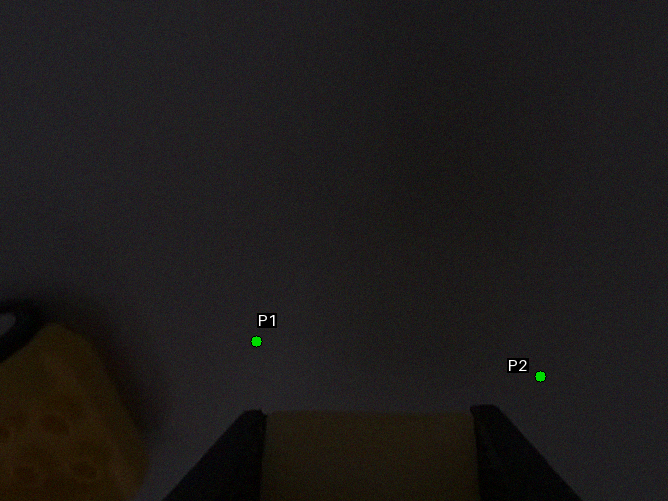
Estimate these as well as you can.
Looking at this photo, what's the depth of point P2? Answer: 148mm
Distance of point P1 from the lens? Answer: 152mm
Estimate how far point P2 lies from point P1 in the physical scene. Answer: 73mm
